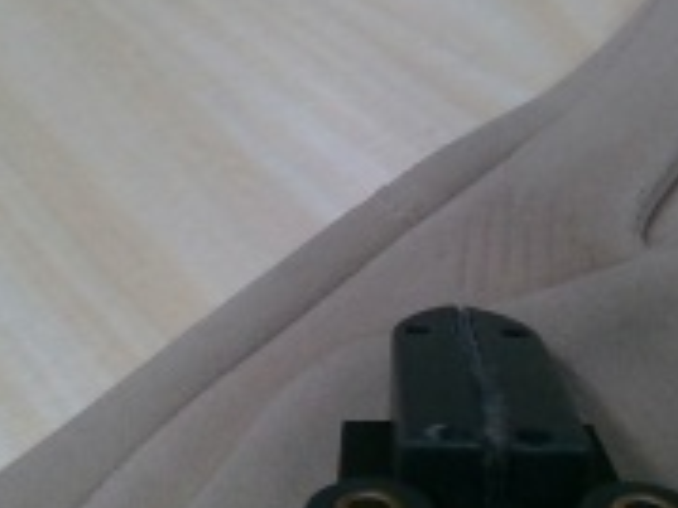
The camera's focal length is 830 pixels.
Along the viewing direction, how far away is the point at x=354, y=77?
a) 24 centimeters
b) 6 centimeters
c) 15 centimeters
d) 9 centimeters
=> c) 15 centimeters
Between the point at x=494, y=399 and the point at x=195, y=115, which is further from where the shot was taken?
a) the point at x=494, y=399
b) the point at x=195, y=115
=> b) the point at x=195, y=115
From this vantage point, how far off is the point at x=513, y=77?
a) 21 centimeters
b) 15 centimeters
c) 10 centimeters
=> b) 15 centimeters
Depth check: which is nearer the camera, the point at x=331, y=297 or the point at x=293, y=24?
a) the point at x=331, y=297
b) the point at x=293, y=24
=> a) the point at x=331, y=297
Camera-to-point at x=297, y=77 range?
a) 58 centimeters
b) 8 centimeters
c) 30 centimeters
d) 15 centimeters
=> d) 15 centimeters
